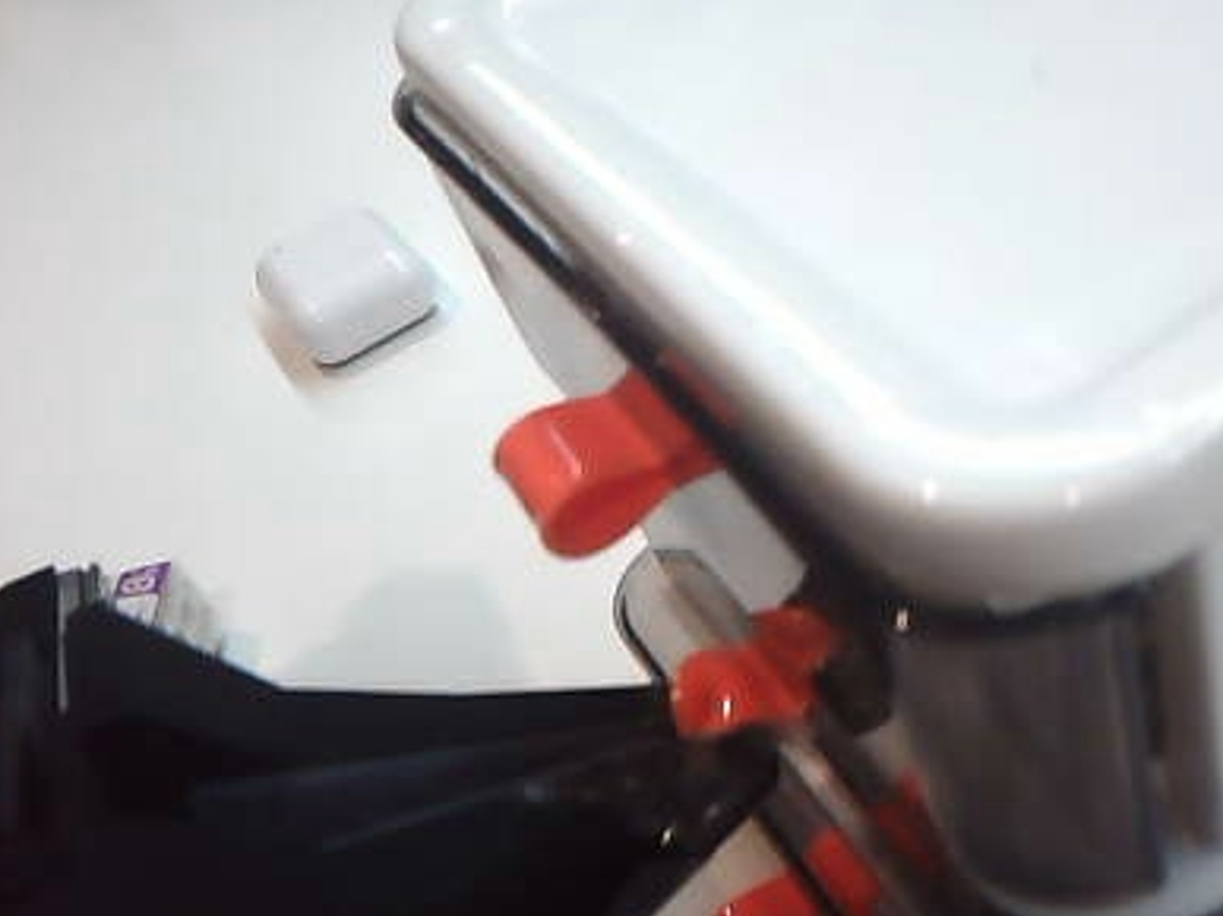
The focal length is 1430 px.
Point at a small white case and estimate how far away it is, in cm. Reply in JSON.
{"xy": [346, 282], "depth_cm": 40.5}
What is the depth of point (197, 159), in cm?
52.8
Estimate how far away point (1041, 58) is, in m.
0.14
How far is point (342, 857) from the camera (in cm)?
15.9
